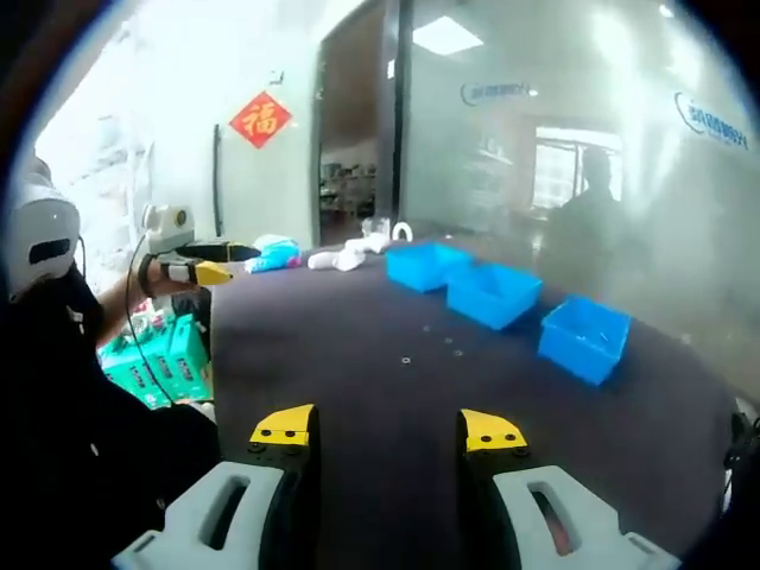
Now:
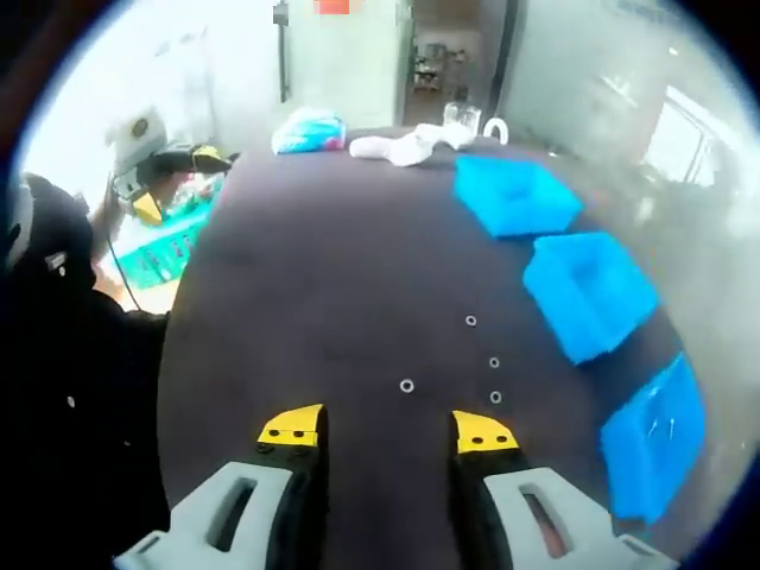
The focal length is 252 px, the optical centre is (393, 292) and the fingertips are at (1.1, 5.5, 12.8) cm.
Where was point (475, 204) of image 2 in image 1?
[403, 278]
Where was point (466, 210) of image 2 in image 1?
[399, 284]
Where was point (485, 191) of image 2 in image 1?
[407, 266]
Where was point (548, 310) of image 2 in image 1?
[471, 312]
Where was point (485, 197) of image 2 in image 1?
[409, 270]
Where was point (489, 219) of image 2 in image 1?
[416, 282]
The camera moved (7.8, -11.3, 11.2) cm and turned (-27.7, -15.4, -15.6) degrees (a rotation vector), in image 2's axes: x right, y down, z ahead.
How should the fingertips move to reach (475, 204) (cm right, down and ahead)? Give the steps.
Same point in image 1: (403, 278)
Lens distortion: too large to triangulate
Depth by eye ≈ 29.4 cm
Right of the camera ≈ 10.3 cm
Down from the camera ≈ -11.2 cm
From the fingertips = (right, down, depth) − fingertips = (10.3, -11.2, 29.4) − (1.1, 5.5, 12.8) = (9.2, -16.7, 16.6) cm
Would the fingertips close on that exact spot? no
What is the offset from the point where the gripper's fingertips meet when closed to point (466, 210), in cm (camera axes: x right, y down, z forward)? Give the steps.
Same point in image 1: (399, 284)
Lens distortion: too large to triangulate
Depth by eye ≈ 30.4 cm
Right of the camera ≈ 9.3 cm
Down from the camera ≈ -10.6 cm
From the fingertips = (right, down, depth) − fingertips = (9.3, -10.6, 30.4) − (1.1, 5.5, 12.8) = (8.2, -16.1, 17.6) cm
Would the fingertips close on that exact spot? no
